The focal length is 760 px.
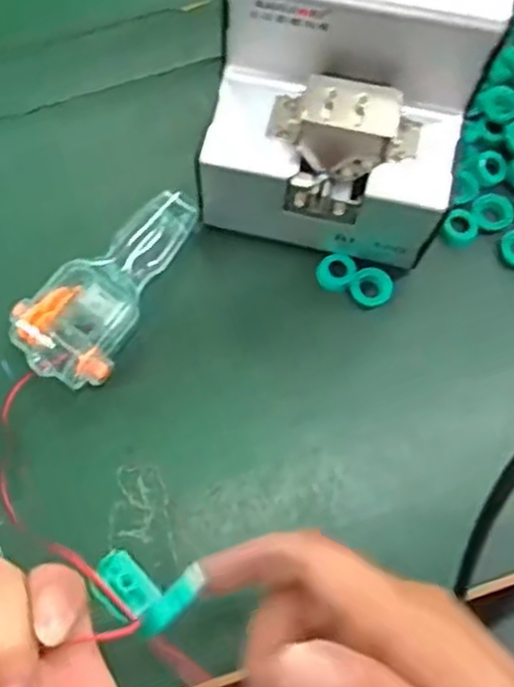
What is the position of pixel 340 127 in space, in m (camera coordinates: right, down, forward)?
(0.038, -0.103, 0.357)

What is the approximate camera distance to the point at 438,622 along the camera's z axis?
26.2cm

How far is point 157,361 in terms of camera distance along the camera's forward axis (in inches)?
16.68

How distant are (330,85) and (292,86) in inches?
1.10

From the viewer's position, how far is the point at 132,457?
400 millimetres

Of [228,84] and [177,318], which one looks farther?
[177,318]

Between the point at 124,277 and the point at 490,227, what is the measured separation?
21.4cm

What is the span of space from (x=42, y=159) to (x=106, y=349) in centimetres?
15.2

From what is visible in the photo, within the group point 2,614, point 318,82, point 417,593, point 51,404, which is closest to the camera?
point 2,614

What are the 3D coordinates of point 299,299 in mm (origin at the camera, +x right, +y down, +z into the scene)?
(24, -27, 455)

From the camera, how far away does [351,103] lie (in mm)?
356

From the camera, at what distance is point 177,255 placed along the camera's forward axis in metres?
0.440

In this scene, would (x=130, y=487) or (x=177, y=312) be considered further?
(x=177, y=312)

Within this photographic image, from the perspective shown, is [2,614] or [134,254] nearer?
[2,614]

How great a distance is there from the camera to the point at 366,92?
0.357 meters

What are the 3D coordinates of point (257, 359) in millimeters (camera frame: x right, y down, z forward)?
(-1, 8, 443)

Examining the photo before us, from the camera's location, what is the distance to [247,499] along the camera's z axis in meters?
0.402

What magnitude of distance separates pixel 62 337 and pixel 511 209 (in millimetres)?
268

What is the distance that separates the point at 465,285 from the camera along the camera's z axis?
460mm

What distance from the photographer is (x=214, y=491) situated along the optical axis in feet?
1.320

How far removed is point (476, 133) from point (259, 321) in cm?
17.6

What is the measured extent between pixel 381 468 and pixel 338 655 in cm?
17.2

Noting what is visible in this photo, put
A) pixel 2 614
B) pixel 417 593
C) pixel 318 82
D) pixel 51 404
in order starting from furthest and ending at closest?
pixel 51 404
pixel 318 82
pixel 417 593
pixel 2 614
